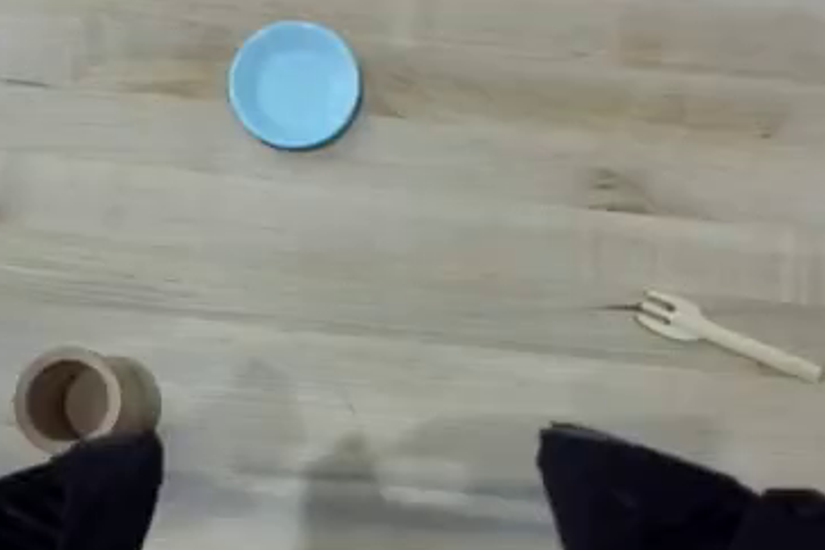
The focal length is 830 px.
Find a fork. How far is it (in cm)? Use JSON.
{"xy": [726, 335], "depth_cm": 49.8}
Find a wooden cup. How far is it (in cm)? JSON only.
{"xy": [80, 401], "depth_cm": 47.8}
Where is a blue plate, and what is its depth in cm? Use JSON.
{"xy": [296, 85], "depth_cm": 50.9}
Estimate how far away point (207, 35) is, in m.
0.52
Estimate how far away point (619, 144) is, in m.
0.51
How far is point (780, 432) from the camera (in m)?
0.50
